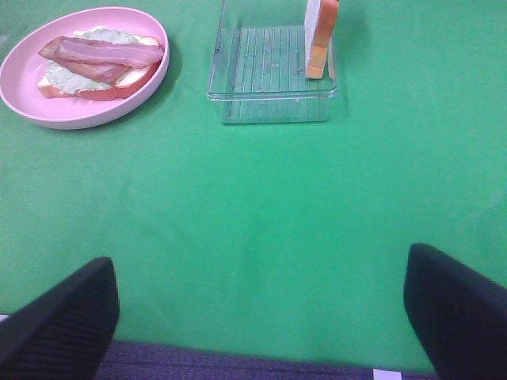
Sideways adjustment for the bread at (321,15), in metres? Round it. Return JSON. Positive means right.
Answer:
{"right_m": 0.07}
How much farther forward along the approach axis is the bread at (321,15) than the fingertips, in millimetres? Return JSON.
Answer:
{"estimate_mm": 317}
